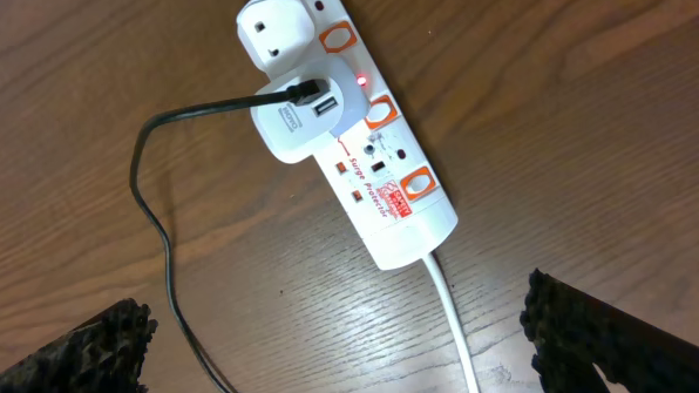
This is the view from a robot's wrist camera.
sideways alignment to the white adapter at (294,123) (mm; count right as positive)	-16
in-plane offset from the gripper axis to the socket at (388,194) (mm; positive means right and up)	[+45, -45]
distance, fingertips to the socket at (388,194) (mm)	171
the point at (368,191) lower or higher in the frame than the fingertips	higher
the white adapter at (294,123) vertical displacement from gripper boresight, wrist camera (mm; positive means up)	+8
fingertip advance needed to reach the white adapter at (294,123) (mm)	147
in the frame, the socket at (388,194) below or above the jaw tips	above
